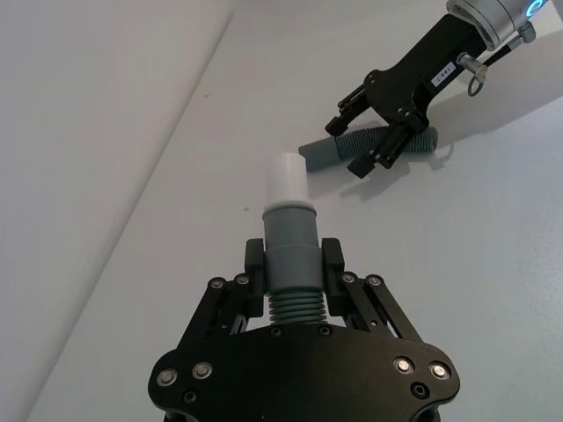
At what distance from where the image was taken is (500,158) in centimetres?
29.6

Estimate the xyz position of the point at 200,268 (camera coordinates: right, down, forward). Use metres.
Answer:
(-0.080, 0.061, 0.336)

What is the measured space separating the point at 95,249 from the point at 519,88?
47.9 cm

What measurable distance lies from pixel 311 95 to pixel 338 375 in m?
0.405

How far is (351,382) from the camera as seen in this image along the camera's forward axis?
88 mm

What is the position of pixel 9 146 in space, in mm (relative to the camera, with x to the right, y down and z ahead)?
(-250, -54, 313)

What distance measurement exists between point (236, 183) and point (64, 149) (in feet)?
0.605

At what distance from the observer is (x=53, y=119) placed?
1.164ft

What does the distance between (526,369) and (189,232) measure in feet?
0.997

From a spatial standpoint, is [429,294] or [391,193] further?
[391,193]

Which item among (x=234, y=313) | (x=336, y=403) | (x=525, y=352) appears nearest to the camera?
(x=336, y=403)

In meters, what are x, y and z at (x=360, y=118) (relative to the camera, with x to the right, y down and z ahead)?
(0.087, -0.099, 0.391)

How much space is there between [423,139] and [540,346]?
7.27 inches

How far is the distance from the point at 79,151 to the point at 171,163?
11.1 cm

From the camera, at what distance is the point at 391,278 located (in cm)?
26.3

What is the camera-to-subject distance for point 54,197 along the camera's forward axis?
0.353m

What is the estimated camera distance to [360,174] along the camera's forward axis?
1.015 feet

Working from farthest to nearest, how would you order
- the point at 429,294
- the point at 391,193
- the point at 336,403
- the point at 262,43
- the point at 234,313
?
the point at 262,43, the point at 391,193, the point at 429,294, the point at 234,313, the point at 336,403

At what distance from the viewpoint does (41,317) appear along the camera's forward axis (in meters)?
0.334

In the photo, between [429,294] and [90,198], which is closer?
[429,294]

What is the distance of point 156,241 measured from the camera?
0.381 m

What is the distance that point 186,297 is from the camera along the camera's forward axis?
0.320 meters

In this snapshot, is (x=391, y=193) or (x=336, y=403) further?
(x=391, y=193)
